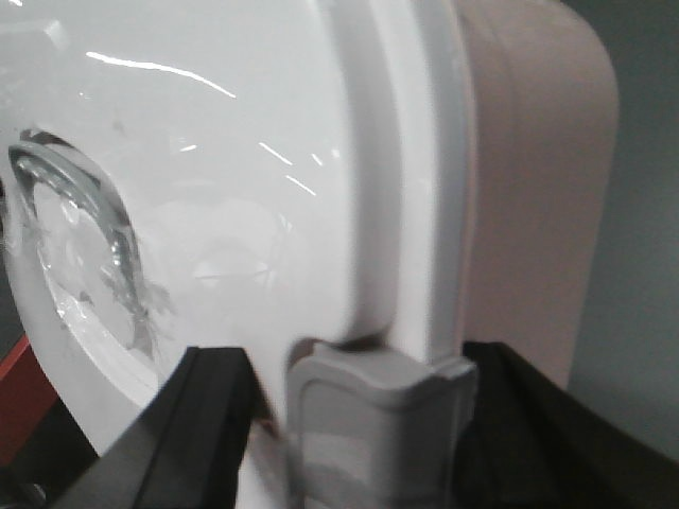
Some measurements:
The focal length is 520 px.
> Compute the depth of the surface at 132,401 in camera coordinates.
The camera is 0.208 m from the surface at 132,401.
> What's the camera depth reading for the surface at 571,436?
Maybe 0.076 m.
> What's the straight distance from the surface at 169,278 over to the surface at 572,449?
That's roughly 0.085 m.
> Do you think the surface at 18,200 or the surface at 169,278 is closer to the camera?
Pretty sure it's the surface at 169,278.
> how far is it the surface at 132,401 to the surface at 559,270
Close to 0.170 m.
